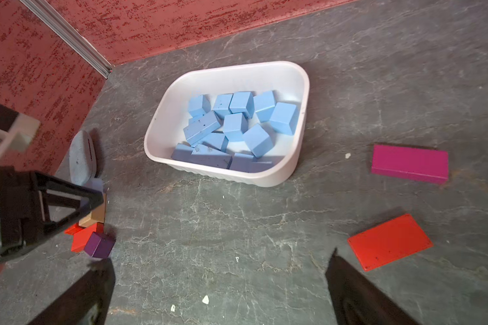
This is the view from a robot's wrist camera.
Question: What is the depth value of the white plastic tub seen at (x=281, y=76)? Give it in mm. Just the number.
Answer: 315

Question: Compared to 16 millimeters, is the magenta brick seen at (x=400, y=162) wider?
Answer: Yes

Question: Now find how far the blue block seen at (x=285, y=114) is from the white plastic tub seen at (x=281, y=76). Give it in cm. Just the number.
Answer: 5.5

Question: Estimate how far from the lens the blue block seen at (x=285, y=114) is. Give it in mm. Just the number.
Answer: 300

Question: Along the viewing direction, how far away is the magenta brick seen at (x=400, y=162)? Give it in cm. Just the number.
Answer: 23.0

